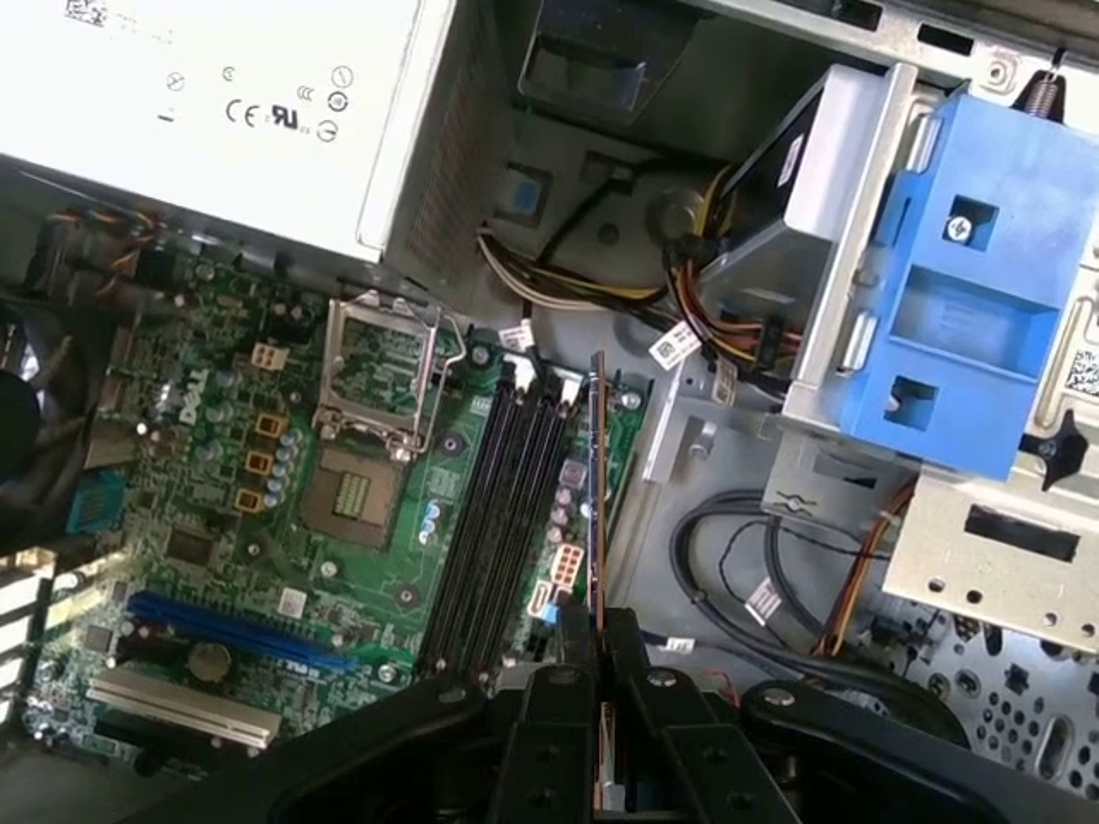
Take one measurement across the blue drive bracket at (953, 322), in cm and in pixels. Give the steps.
Physical span ~ 8.1 cm
Endpoints: (909, 454), (1023, 114)
Span in the image = sqrt((1023 - 909)**2 + (454 - 114)**2) = 359 px
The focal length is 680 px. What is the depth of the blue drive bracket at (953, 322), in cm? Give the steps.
Distance from the camera = focal length * physical span / span in the image = 680 * 8.1 / 359 = 15.3 cm
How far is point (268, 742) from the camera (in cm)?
31.5
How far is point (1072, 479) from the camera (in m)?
0.17
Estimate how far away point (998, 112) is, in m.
0.15
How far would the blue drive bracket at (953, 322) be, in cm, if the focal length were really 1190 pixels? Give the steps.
Distance from the camera = focal length * physical span / span in the image = 1190 * 8.1 / 359 = 26.8 cm
